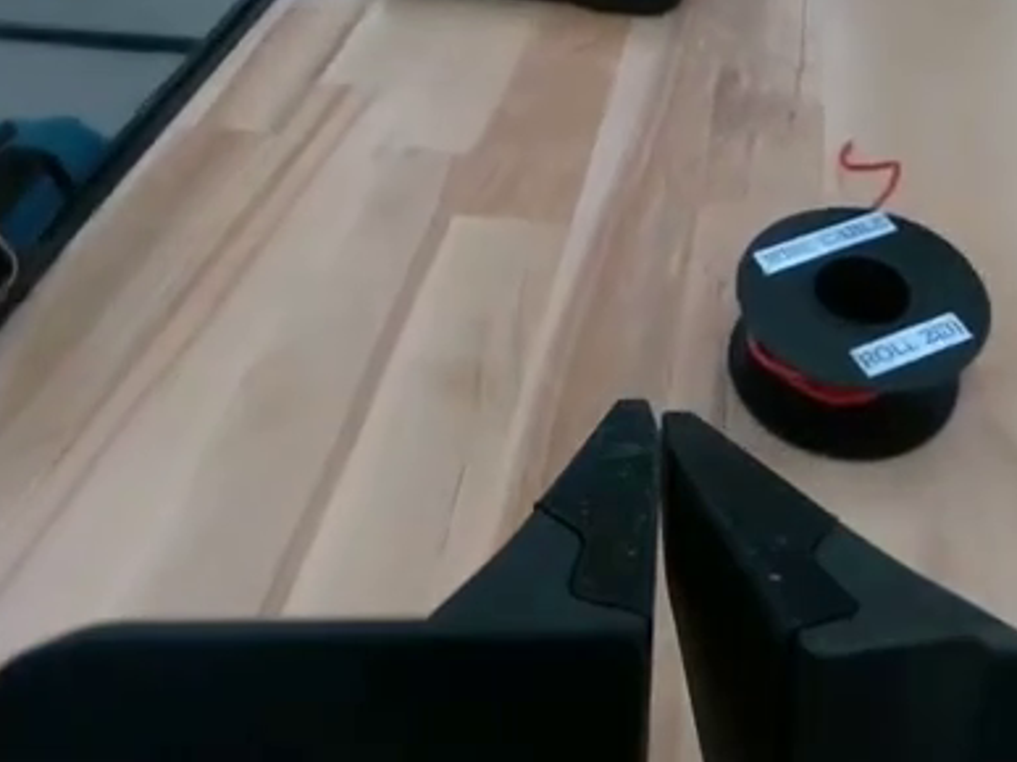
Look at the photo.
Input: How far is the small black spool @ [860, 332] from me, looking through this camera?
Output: 22.0 centimetres
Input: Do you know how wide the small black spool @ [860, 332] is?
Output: 6.2 centimetres
